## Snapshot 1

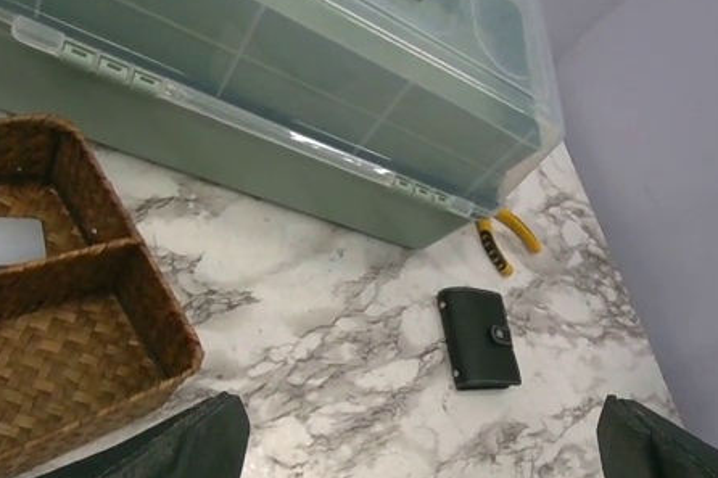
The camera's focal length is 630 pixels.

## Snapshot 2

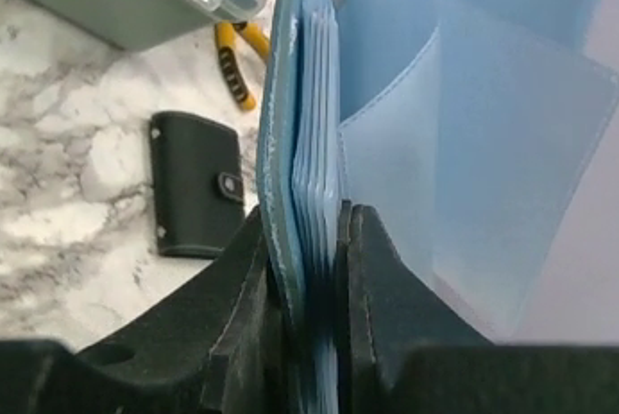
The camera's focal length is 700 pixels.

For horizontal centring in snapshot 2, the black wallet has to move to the right.
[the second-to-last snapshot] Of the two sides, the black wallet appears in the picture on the right.
